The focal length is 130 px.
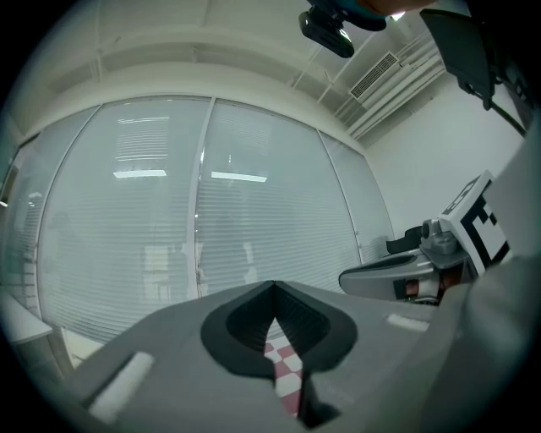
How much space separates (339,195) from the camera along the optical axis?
36.82 inches

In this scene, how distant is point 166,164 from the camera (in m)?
0.483

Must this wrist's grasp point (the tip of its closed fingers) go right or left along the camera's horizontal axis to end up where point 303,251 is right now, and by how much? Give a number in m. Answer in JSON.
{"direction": "right", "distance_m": 0.163}

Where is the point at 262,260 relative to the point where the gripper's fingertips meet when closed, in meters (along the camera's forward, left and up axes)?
(0.437, 0.047, -0.137)

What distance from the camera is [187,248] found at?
430 millimetres

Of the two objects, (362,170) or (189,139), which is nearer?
(189,139)

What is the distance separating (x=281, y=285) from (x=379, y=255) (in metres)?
1.386

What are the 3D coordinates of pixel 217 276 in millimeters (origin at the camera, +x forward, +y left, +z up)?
(453, 210, -232)

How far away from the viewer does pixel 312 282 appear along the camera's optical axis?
1.986 ft

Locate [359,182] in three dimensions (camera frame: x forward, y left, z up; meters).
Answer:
(1.214, -0.973, 0.385)

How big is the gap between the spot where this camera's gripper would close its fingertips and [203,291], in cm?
46.2

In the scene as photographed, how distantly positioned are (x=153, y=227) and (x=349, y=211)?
3.980 feet

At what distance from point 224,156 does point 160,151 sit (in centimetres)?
34.3

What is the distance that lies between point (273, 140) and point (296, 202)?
0.491 m

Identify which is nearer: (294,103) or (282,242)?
(282,242)

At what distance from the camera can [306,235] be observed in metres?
0.683

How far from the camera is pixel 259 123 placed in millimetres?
842

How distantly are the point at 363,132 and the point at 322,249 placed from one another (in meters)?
2.169

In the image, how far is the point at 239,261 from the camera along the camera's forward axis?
1.659ft

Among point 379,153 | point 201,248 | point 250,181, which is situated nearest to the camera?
point 201,248

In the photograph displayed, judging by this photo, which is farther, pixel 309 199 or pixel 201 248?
pixel 309 199

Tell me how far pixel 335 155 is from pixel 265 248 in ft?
3.920

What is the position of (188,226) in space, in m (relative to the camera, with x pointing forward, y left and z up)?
(0.454, 0.330, -0.036)

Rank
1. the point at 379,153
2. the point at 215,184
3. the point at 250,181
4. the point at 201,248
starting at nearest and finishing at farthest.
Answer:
1. the point at 201,248
2. the point at 215,184
3. the point at 250,181
4. the point at 379,153

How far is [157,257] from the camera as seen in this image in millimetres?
374

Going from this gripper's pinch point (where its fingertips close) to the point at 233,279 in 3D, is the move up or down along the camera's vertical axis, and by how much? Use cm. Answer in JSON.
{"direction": "down", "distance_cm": 19.8}

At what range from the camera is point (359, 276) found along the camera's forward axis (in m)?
0.110
